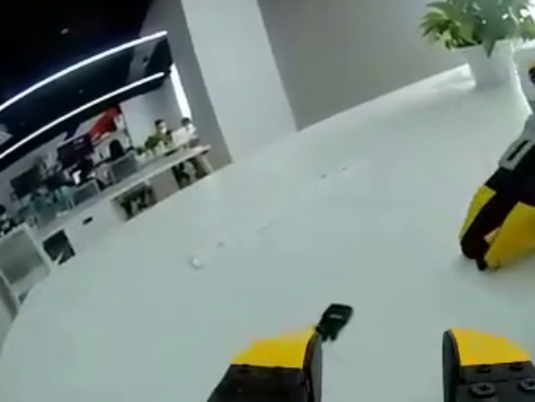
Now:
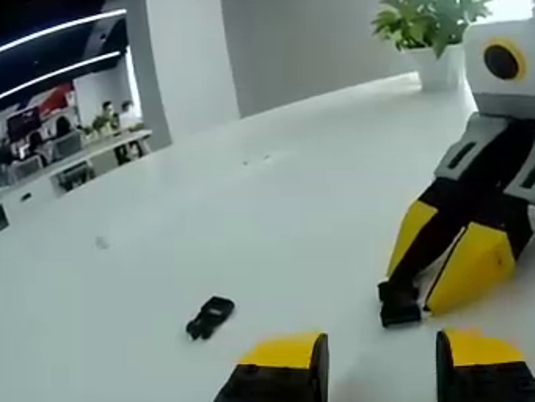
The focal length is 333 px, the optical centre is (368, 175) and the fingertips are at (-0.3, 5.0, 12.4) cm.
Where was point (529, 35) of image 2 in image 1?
out of view
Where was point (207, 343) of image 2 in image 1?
[333, 343]
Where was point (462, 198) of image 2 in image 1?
[513, 183]
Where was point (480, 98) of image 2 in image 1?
[532, 103]
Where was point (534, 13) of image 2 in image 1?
out of view
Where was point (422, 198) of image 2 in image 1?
[487, 183]
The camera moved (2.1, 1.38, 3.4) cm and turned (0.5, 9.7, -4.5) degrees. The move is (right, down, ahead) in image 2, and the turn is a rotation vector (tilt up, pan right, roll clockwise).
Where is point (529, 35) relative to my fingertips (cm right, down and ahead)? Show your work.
In image 1: out of view, so can't triangulate
Depth ≈ 15.6 cm
Right of the camera ≈ 8.9 cm
Down from the camera ≈ -7.8 cm
Offset = (right, down, depth) − fingertips = (8.9, -7.8, 15.6) − (-0.3, 5.0, 12.4) = (9.2, -12.8, 3.2) cm
Between the fingers? no
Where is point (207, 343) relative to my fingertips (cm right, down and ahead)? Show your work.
In image 1: (333, 343)
Lens distortion: too large to triangulate
Depth ≈ 14.8 cm
Right of the camera ≈ -8.7 cm
Down from the camera ≈ 9.0 cm
Offset = (right, down, depth) − fingertips = (-8.7, 9.0, 14.8) − (-0.3, 5.0, 12.4) = (-8.4, 4.0, 2.4) cm
Between the fingers? no
